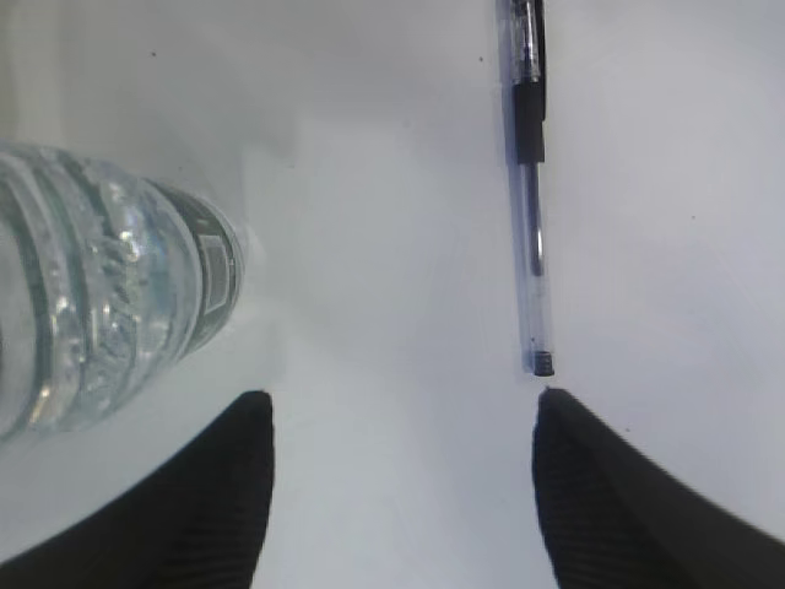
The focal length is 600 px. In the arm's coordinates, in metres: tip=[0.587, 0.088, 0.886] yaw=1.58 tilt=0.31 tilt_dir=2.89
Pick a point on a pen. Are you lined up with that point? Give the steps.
Pen: pixel (528, 21)
Spot straight below the gripper: (376, 335)
Gap right in the picture ≈ 0.058 m
Gap up in the picture ≈ 0.121 m
Picture right, in the arm's axes = (cos(yaw), sin(yaw)) = (cos(1.58), sin(1.58)) = (-0.009, 1.000)
Picture up, in the arm's axes = (-sin(yaw), cos(yaw)) = (-1.000, -0.009)
Move = gap right × picture right + gap up × picture up = 0.058 × (-0.009, 1.000) + 0.121 × (-1.000, -0.009) = (-0.122, 0.057) m
Target = tip + move = (0.587, 0.088) + (-0.122, 0.057) = (0.465, 0.145) m
Length of the move = √((-0.122)² + 0.057²) = 0.135 m
Lined up (within 0.02 m)? 0.135 ≥ 0.02, so no
